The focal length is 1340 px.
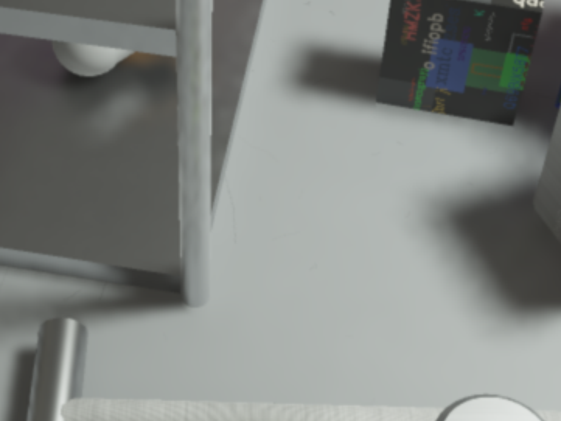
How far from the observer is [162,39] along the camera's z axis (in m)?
0.601

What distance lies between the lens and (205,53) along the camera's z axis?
59.7cm

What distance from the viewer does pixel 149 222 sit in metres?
0.762

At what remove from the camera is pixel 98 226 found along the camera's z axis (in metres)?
0.759

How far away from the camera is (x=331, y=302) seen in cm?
75.4

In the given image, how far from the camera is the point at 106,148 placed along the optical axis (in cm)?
79.6

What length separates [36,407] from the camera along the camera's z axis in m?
0.674

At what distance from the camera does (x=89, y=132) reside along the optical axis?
0.804 metres
